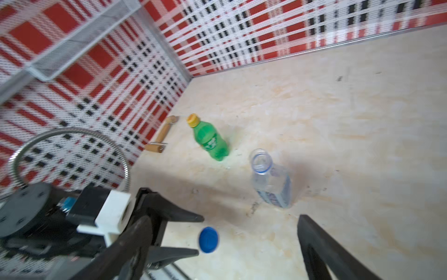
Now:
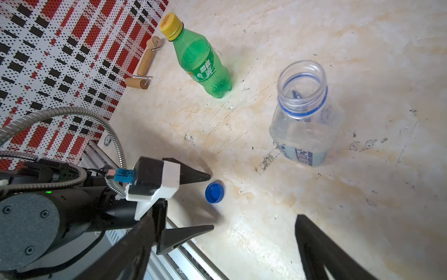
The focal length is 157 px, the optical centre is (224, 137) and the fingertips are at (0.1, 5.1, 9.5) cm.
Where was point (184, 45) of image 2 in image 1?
[198, 128]
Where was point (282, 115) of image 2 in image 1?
[254, 173]
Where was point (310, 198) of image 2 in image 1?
[285, 233]
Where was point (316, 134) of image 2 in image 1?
[272, 182]
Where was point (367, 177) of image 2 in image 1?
[318, 214]
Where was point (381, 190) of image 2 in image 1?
[327, 223]
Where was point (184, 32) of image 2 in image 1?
[200, 123]
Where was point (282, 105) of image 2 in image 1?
[252, 167]
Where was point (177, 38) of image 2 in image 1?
[196, 126]
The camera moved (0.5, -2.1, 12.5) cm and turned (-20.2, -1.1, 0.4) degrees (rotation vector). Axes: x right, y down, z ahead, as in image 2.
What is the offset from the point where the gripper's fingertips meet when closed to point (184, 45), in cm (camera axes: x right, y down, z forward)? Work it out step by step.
In image 1: (198, 128)
Lens distortion: small, but non-square pixels can throw off triangulation
Depth: about 24.2 cm
Right of the camera: about -6.3 cm
Down from the camera: about -13.2 cm
Offset = (right, down, depth) - fingertips = (-6.3, -13.2, 24.2) - (0.1, 5.1, 9.5) = (-6.4, -18.3, 14.7) cm
Would the fingertips close on that exact spot? no
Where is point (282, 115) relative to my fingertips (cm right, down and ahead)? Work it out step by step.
In image 1: (254, 173)
Lens distortion: small
Corrected for the turn = (254, 173) rotated by (20.2, 1.1, -0.4) degrees = (257, 117)
Parallax in x = 257 - 282 = -25 px
Pixels from centre = 257 - 224 = 33 px
Depth = (focal length * move right - pixels from centre * move ahead) / parallax = (157 * 0.5 - 33 * 12.5) / (-25) = (78.5 - 412.5) / (-25) = -334 / (-25) = 13.4 cm
Right of the camera = (x - centre x) * depth / focal length = (282 - 224) * 13.4 / 157 = 5.0 cm
Down from the camera = (y - centre y) * depth / focal length = (115 - 137) * 13.4 / 157 = -1.9 cm
Offset = (right, down, depth) - fingertips = (5.0, -1.9, 13.4) - (0.1, 5.1, 9.5) = (4.9, -7.0, 3.9) cm
Would the fingertips close on that exact spot? no
